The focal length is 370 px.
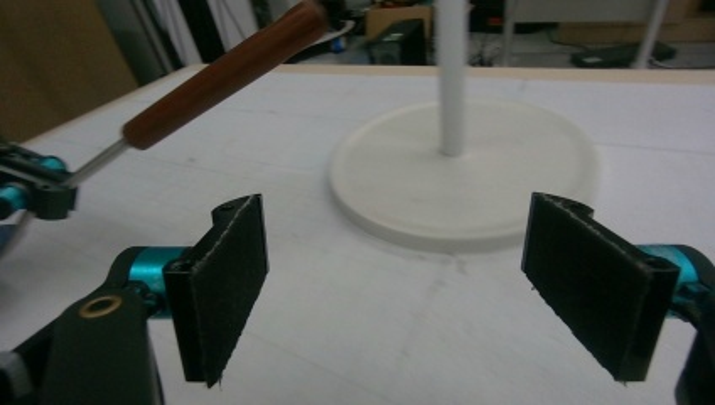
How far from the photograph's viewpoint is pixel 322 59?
282.1 centimetres

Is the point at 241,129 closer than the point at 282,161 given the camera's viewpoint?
No

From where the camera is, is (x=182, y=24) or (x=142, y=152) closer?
(x=142, y=152)

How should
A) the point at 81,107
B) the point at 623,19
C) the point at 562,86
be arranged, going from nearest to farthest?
1. the point at 562,86
2. the point at 623,19
3. the point at 81,107

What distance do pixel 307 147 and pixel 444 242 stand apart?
0.193m

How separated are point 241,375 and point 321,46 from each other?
124.04 inches

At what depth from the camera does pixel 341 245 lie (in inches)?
9.77

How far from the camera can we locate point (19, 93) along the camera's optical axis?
5.188ft

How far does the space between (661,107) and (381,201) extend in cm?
27.7

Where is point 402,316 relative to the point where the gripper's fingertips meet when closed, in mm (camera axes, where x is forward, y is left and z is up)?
(85, -16, -53)

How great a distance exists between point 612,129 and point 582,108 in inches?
1.73

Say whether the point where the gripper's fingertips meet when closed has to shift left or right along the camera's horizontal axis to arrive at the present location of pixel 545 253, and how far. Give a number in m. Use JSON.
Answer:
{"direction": "right", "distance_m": 0.040}

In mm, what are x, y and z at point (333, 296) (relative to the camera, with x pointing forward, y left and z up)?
(215, 14, -54)

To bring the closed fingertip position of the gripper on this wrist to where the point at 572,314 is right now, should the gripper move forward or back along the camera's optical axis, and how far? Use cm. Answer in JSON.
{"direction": "back", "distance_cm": 2.8}

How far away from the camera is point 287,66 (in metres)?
0.606

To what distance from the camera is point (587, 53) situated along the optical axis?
1915mm

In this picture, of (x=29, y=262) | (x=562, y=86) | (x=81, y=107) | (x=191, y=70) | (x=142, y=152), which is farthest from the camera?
(x=81, y=107)

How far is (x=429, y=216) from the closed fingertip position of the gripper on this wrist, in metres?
0.130

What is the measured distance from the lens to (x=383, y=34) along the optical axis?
1.757 meters

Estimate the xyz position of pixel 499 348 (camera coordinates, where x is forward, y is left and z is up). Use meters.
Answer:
(0.174, -0.069, -0.069)

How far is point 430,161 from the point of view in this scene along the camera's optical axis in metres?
0.287

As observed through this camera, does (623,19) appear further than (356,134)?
Yes

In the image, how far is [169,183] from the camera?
1.170ft

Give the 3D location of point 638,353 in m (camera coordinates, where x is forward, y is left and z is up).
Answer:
(0.068, -0.053, -0.028)

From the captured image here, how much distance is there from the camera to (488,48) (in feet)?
7.671

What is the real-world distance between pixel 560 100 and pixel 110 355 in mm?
412

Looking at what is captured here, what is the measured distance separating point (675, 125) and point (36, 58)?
7.168 ft
